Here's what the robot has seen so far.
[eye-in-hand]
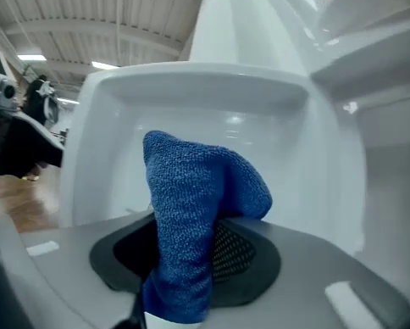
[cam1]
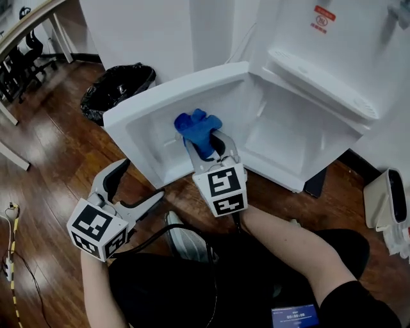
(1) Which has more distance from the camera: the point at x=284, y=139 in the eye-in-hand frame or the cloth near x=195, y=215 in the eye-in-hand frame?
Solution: the point at x=284, y=139 in the eye-in-hand frame
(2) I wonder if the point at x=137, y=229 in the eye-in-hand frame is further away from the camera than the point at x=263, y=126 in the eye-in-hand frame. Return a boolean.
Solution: false
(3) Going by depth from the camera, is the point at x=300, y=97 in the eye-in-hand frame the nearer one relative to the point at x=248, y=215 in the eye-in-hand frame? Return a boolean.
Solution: false
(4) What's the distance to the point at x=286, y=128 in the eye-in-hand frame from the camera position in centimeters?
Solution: 14.0 cm
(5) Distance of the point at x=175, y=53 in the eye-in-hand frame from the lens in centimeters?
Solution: 216.0 cm
